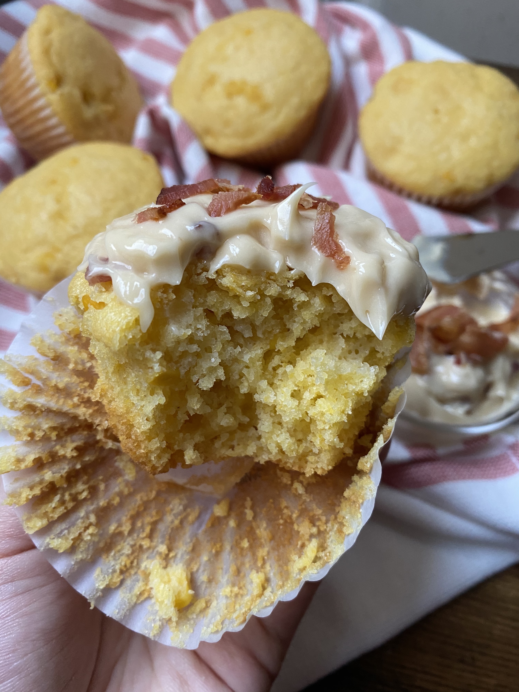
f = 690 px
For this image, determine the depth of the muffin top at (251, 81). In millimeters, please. about 299 millimetres
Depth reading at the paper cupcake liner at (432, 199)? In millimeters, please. about 304 millimetres
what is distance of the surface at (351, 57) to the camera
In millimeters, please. about 335 millimetres
